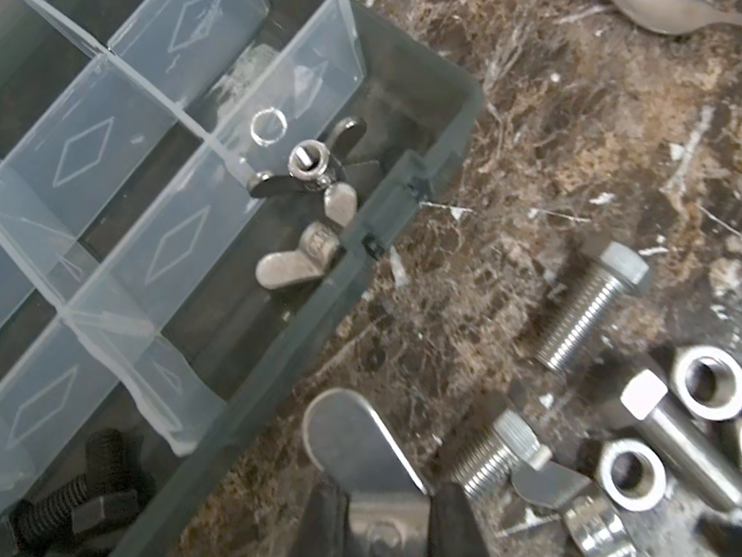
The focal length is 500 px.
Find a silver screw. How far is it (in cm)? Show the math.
Location: (619, 271)
Opposite edges: (566, 369), (623, 244)
Size in pixels = √((623 − 566)² + (369 − 244)²) = 137 px
Actual size ≈ 4.7 cm
Depth = focal length × actual size ÷ size in pixels = 500 × 4.7 ÷ 137 = 17.2 cm
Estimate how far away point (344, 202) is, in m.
0.208
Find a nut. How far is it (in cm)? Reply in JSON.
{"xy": [7, 546], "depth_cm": 18.2}
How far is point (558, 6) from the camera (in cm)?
23.2
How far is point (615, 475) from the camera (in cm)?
17.8
